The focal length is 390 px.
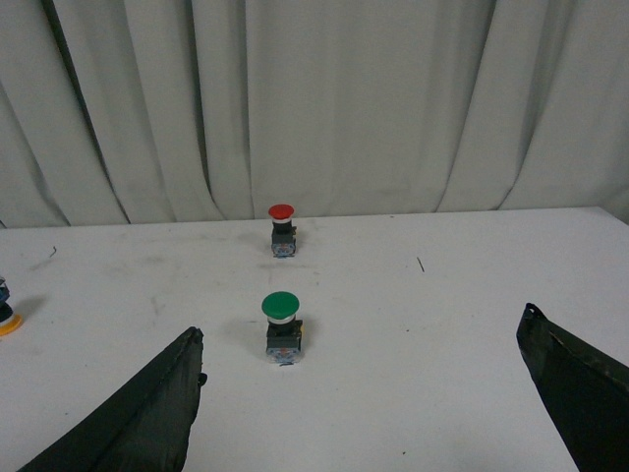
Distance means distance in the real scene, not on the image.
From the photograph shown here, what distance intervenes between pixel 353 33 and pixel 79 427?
0.568 meters

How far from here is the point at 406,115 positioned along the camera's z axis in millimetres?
596

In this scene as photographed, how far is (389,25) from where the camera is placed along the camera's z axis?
0.524 meters

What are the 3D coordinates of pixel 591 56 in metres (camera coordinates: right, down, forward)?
(0.392, -0.262, 0.551)

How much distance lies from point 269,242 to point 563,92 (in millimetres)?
501

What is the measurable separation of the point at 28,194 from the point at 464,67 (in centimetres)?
72.8

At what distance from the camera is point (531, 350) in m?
0.098

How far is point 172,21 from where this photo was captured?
1.677ft

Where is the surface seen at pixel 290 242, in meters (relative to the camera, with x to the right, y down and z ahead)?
(-0.037, 0.003, 0.589)

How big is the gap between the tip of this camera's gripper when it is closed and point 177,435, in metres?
0.046

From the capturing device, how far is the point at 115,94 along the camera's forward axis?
22.32 inches

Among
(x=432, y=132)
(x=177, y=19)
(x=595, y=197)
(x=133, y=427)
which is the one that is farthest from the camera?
(x=595, y=197)

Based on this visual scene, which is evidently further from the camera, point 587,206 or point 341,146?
point 587,206

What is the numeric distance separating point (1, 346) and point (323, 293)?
391 mm

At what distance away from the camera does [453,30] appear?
0.536 meters

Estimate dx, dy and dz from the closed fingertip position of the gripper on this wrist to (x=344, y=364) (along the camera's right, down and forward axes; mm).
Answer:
(24, 111, 321)

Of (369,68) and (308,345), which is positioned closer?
(308,345)

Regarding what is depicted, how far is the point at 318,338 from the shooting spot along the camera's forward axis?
45.5cm

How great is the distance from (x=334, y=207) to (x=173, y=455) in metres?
0.628

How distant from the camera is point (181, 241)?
65.0 centimetres

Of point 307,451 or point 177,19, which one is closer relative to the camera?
point 307,451

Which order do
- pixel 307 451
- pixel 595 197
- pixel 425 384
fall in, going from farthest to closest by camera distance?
1. pixel 595 197
2. pixel 425 384
3. pixel 307 451

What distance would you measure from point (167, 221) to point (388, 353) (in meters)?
0.469

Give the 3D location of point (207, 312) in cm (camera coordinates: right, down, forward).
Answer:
(-13.7, 9.1, 49.9)

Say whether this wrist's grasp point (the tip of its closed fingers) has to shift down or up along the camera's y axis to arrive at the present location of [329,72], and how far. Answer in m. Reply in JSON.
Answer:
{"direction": "up", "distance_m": 0.264}

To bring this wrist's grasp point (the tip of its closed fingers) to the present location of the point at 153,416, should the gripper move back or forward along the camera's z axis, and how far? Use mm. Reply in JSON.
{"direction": "back", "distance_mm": 26}

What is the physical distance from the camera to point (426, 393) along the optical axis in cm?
38.8
